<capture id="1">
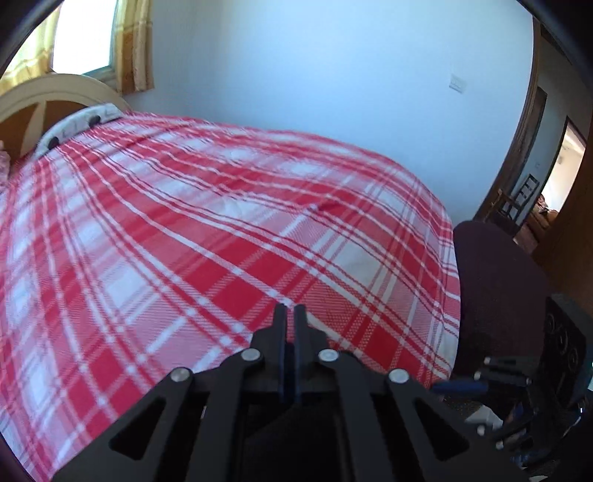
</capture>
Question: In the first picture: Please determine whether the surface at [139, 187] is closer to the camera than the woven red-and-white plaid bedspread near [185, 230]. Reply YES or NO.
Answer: NO

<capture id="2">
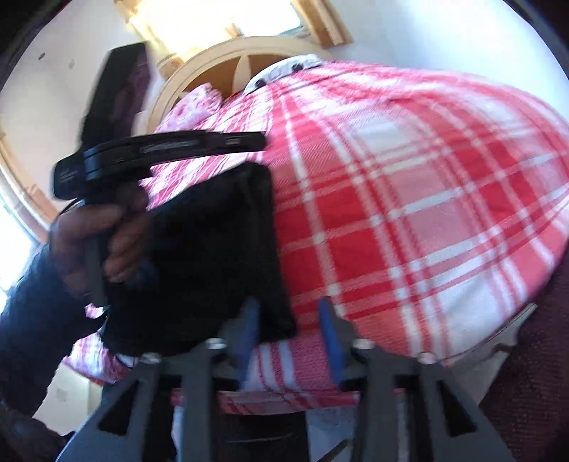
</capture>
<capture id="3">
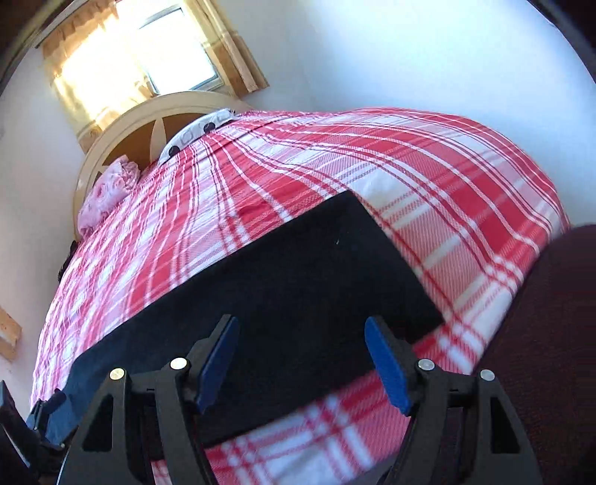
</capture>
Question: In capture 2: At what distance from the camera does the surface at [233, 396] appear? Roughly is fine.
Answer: From where the picture was taken, the surface at [233, 396] is about 13 centimeters away.

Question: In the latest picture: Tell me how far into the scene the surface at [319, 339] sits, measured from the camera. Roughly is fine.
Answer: The camera sees the surface at [319, 339] at a depth of 14 centimeters.

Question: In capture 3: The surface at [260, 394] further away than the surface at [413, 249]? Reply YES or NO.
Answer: NO

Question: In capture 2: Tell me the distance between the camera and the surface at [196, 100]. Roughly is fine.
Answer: The camera is separated from the surface at [196, 100] by 112 centimeters.

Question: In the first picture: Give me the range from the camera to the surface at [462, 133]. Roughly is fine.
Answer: The surface at [462, 133] lies at roughly 82 centimeters from the camera.

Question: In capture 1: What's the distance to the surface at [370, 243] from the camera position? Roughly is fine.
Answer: The surface at [370, 243] lies at roughly 26 centimeters from the camera.

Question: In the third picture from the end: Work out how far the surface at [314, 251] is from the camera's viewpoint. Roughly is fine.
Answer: The surface at [314, 251] lies at roughly 23 centimeters from the camera.

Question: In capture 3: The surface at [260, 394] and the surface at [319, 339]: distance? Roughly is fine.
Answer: As the crow flies, the surface at [260, 394] to the surface at [319, 339] is 6 centimeters.

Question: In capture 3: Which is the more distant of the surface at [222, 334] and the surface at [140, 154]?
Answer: As for the surface at [222, 334] and the surface at [140, 154], the farther away is the surface at [140, 154].

